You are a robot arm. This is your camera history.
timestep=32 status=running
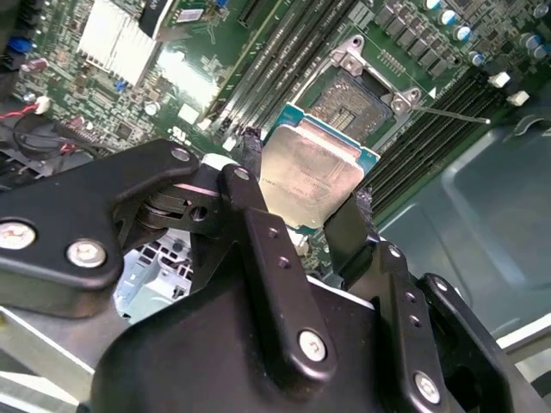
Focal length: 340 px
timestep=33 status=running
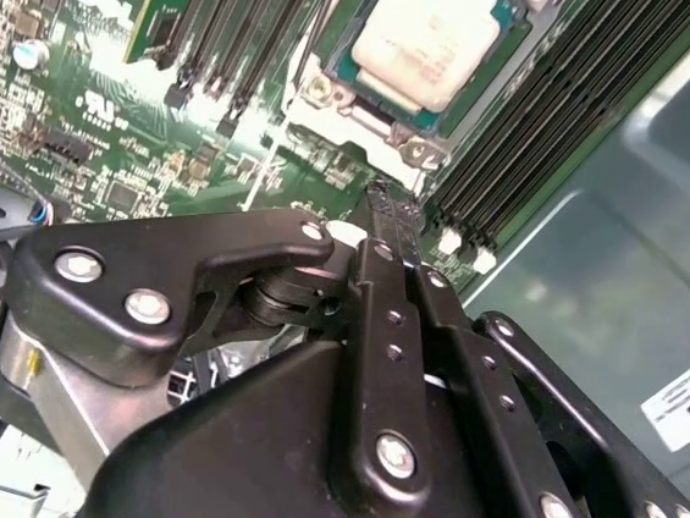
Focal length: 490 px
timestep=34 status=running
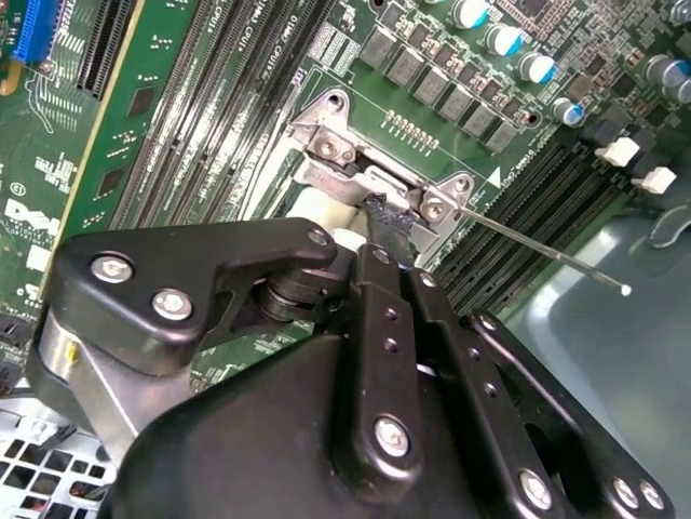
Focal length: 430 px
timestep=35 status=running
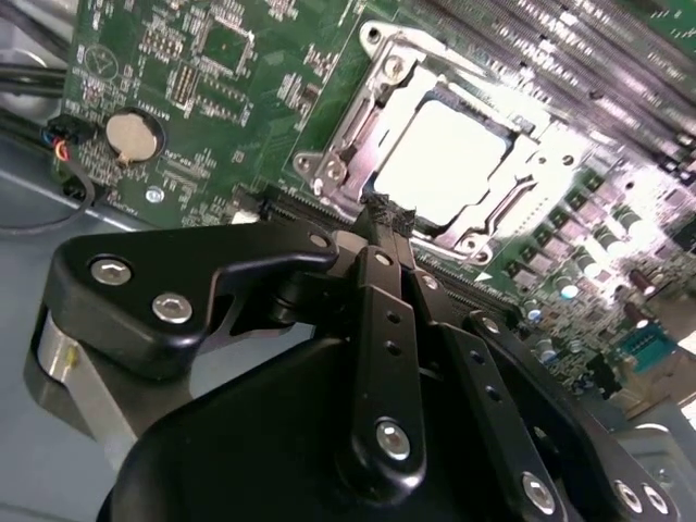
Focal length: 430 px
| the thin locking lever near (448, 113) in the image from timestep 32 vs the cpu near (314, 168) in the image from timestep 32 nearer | the cpu |
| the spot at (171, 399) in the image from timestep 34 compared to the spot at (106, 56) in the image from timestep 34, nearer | the spot at (171, 399) in the image from timestep 34 |
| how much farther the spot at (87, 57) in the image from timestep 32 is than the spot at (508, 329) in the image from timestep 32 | 9.0 centimetres |
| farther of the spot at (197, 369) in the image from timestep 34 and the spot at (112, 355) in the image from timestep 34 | the spot at (197, 369) in the image from timestep 34 |
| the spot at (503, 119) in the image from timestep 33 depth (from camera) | 19.6 centimetres |
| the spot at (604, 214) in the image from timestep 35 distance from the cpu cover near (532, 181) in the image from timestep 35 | 4.1 centimetres |
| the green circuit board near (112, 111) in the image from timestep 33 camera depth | 19.0 centimetres |
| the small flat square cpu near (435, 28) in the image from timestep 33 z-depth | 17.1 centimetres |
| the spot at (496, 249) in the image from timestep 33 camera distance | 21.8 centimetres |
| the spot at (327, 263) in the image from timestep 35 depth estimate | 11.0 centimetres |
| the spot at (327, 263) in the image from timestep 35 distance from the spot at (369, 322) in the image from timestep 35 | 2.8 centimetres |
